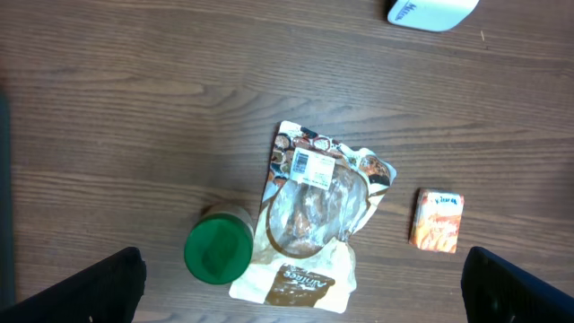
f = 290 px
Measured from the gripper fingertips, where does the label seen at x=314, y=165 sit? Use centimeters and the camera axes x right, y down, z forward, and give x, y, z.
3.1, -3.0, 24.4
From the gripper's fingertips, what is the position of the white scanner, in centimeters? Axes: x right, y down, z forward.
16.6, -20.9, 24.9
